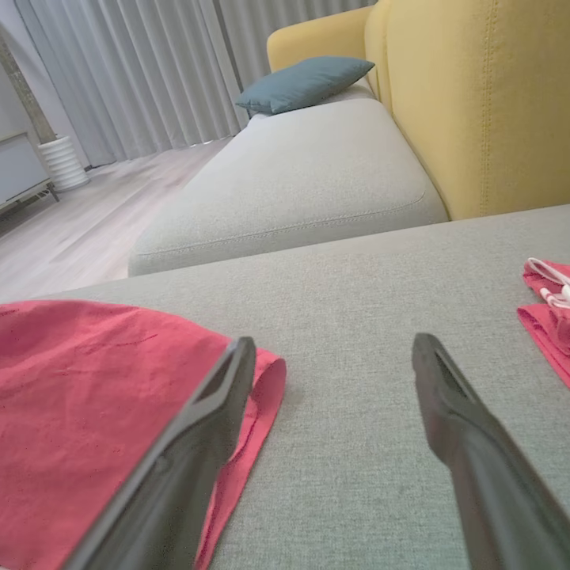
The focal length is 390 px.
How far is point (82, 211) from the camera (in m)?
2.41
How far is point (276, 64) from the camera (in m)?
2.52
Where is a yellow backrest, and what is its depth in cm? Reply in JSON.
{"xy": [547, 96], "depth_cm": 44.4}
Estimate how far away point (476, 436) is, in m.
0.07
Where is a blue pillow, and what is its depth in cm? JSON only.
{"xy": [290, 89], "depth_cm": 151.4}
